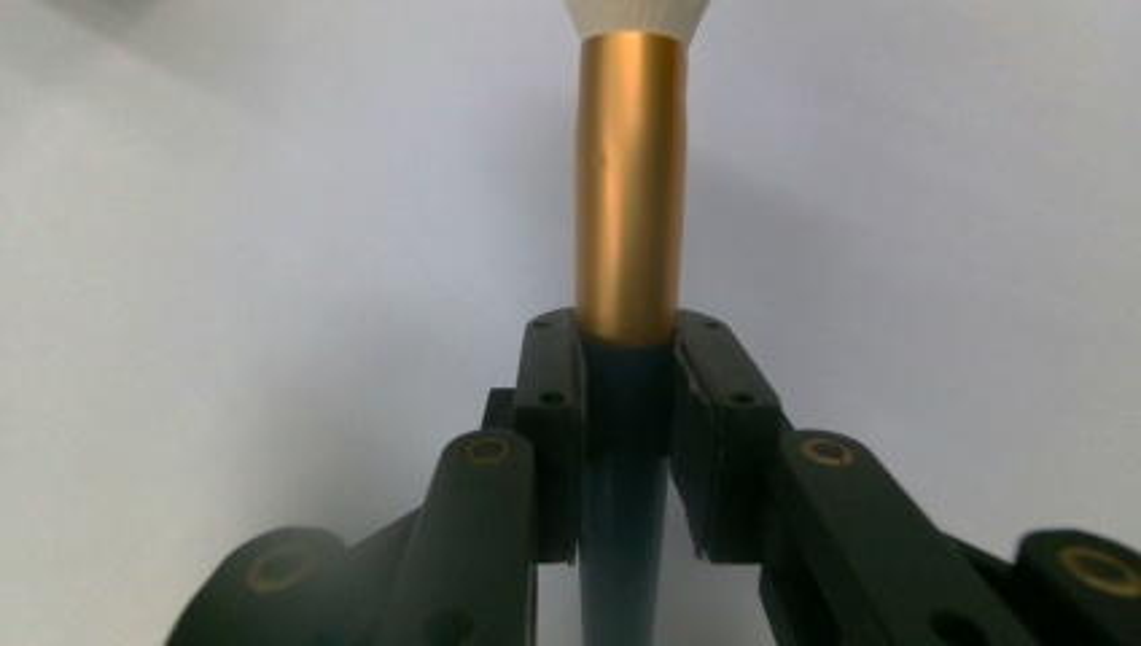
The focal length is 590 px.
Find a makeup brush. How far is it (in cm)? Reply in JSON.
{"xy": [636, 33], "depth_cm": 7.1}
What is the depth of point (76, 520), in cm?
16.7
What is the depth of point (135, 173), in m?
0.182
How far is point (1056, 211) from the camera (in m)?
0.147
